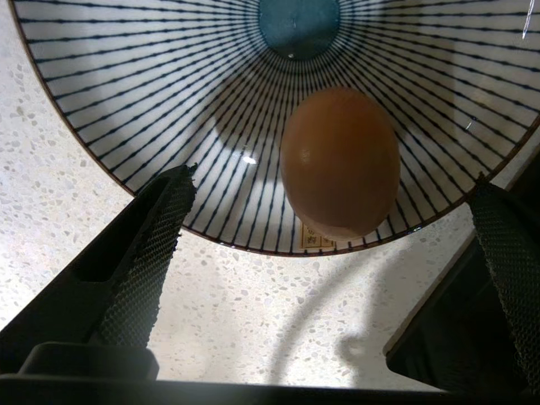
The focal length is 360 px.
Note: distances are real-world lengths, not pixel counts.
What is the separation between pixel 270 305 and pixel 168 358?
8.5 cm

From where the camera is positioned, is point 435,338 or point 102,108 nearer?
point 102,108

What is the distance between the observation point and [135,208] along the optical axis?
0.341ft

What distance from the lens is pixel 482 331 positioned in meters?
0.19

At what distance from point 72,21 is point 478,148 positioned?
0.460 feet

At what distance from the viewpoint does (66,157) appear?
180mm

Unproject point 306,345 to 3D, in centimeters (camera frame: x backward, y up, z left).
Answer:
(-21.9, -8.7, -2.3)

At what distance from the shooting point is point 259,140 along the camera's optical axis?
14.9 cm

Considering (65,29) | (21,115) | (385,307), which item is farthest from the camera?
(385,307)

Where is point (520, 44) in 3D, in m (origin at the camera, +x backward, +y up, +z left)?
(-0.109, 0.050, -0.080)

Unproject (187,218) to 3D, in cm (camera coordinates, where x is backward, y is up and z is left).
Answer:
(-14.2, -0.6, 3.1)

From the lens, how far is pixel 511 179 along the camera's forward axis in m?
0.15

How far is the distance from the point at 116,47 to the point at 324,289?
0.15 m

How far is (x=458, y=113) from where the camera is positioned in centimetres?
12.3

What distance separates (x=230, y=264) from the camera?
0.645 ft

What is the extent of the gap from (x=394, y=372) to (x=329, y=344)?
0.04 meters

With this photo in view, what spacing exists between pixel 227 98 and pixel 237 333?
0.466 ft

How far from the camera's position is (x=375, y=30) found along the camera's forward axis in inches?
5.14

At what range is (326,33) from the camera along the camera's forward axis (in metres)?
0.13

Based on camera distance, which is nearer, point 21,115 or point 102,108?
point 102,108

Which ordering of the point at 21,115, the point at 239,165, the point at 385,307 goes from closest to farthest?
the point at 239,165 < the point at 21,115 < the point at 385,307

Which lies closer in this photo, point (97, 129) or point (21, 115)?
point (97, 129)

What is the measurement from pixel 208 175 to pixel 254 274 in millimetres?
72
